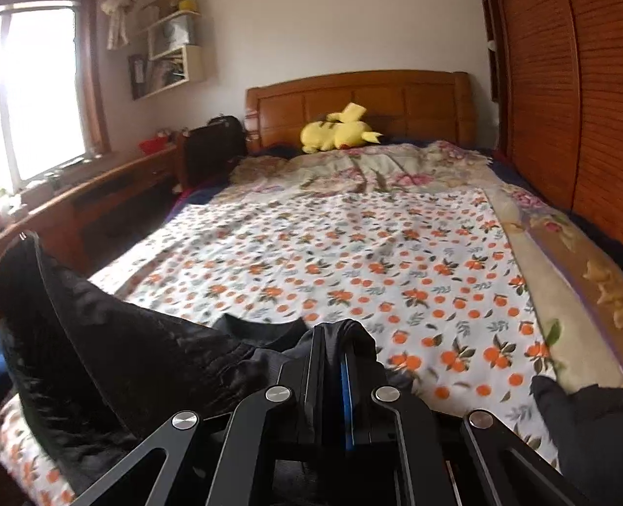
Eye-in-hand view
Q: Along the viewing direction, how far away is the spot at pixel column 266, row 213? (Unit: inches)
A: Roughly 41.1 inches.
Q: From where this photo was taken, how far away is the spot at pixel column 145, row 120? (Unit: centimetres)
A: Roughly 200.1 centimetres.
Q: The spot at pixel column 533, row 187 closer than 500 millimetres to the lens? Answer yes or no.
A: No.
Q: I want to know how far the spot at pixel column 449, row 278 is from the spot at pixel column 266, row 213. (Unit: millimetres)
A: Roughly 685 millimetres.
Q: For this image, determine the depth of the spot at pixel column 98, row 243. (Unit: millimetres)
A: Roughly 1285 millimetres.
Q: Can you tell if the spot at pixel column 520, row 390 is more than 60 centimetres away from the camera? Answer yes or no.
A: No.
